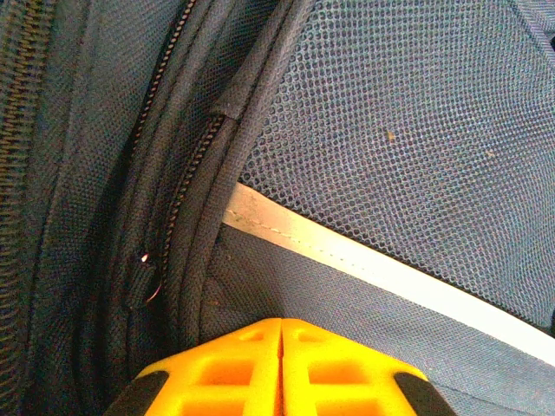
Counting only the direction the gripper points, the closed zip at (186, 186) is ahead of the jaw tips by 0.7 cm.
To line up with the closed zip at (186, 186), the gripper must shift left.
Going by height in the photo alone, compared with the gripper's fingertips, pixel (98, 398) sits lower.
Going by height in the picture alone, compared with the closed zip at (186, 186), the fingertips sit lower.
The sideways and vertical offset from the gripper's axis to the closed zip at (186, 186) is 2.3 cm left and 4.1 cm up.
